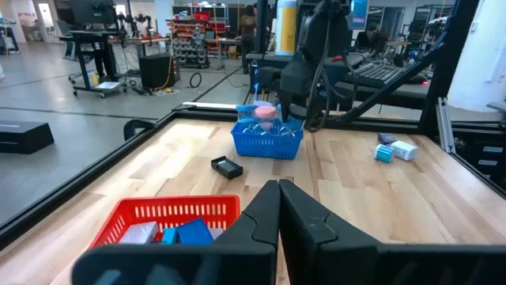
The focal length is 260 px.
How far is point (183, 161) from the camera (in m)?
0.533
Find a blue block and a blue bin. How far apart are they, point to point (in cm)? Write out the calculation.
Blue block: at (194, 233), depth ≈ 30.4 cm
Blue bin: at (269, 146), depth ≈ 54.4 cm
Gap across the image ≈ 14.7 cm
Depth gap = 54.4 - 30.4 = 24.0 cm
Distance = √(gap across the image² + depth gap²) = √(14.7² + 24.0²) = 28.1 cm
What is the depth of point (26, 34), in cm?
471.5
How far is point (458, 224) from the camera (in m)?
0.377
